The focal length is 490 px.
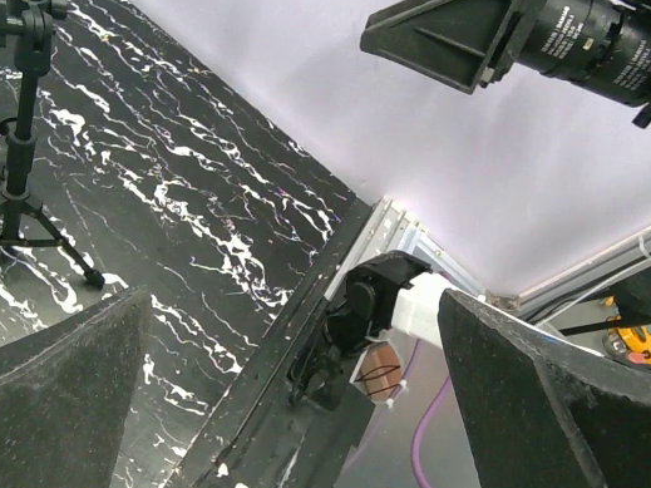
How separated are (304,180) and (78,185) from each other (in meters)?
0.328

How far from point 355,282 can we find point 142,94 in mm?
399

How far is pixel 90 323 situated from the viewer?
107 mm

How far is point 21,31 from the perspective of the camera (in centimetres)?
27.9

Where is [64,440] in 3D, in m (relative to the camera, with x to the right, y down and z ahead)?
(-0.051, 0.039, 0.094)

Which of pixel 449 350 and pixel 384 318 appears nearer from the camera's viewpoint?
pixel 449 350

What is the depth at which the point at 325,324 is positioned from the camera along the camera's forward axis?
0.601 metres

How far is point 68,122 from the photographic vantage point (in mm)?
577

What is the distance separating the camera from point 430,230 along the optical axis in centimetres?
84.7

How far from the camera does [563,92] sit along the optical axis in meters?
0.632

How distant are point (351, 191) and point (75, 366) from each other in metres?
0.721

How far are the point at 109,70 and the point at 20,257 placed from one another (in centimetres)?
31.5

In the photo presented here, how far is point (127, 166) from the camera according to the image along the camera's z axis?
591 millimetres

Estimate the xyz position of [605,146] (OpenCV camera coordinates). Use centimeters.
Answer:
(36.5, -12.8, 65.5)

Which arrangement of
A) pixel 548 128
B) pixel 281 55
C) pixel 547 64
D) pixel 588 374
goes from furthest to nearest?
pixel 281 55 > pixel 548 128 > pixel 547 64 > pixel 588 374

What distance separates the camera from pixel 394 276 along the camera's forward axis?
0.526 metres

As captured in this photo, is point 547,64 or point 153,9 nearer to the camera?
point 547,64

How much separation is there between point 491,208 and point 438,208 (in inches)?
3.24

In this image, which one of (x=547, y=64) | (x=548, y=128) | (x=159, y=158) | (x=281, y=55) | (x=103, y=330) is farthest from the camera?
(x=281, y=55)

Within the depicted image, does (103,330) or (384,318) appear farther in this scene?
(384,318)

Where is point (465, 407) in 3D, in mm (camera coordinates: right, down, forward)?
(36, 42, 129)

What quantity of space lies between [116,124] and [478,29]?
0.477 m

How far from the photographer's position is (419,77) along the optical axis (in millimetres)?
687
